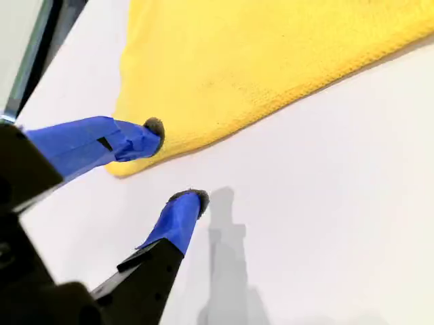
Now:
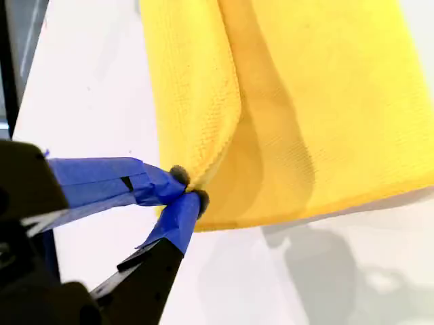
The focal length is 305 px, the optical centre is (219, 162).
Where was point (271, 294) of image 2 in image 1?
[65, 262]
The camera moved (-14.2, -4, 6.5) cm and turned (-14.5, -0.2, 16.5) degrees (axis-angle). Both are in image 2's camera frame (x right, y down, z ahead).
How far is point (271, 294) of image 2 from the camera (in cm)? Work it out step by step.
Match in image 1: (65, 262)
Lens distortion: small
Without the rotation = (65, 262) rotated by (14.5, 0.2, -16.5) degrees = (98, 219)
Disparity in x = 98 - 271 = -173 px
Pixels from centre = 98 - 219 = -121 px
Depth = (focal length · move right - pixels from centre · move ahead) / disparity = (305 · (-14.2) - (-121) · 6.5) / (-173) = (-4331 - (-786.5)) / (-173) = -3544.5 / (-173) = 20.5 cm
